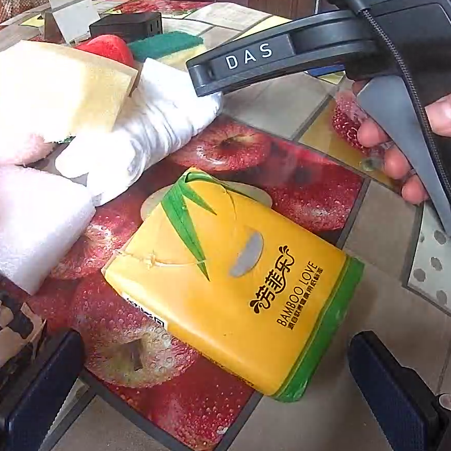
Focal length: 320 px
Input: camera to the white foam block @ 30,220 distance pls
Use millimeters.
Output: 123 mm
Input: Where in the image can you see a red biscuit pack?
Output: Red biscuit pack not visible
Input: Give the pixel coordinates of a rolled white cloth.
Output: 149,127
